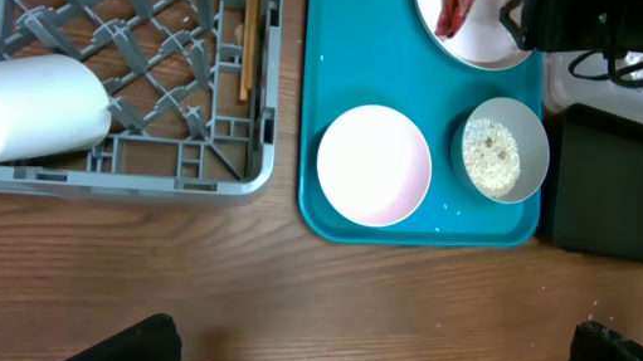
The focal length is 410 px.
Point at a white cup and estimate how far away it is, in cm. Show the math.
Pixel: (35, 108)
Endpoints: (31, 57), (44, 155)
Span in pixels = √((44 - 31)² + (155 - 57)²) = 99 px
Actual span ≈ 7.1 cm
Depth = focal length × actual span / span in pixels = 410 × 7.1 / 99 = 29.4 cm
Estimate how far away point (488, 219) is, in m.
0.503
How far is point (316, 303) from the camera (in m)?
0.428
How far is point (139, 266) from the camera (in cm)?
37.4
